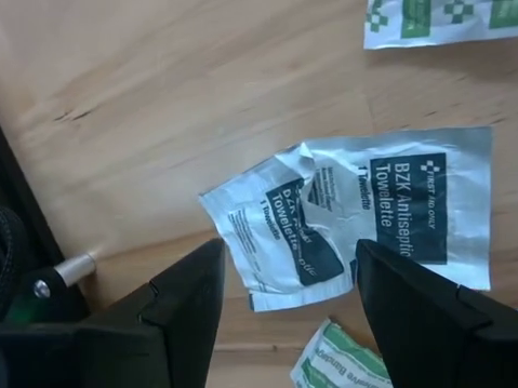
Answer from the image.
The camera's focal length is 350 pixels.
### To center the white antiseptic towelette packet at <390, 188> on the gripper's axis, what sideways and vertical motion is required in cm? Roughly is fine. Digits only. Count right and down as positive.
(3, -2)

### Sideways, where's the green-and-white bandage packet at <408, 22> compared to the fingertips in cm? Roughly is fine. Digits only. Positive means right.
3

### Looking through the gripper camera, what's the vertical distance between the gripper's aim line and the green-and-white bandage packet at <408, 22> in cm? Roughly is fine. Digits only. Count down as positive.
-7

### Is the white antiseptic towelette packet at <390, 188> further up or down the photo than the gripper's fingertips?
up

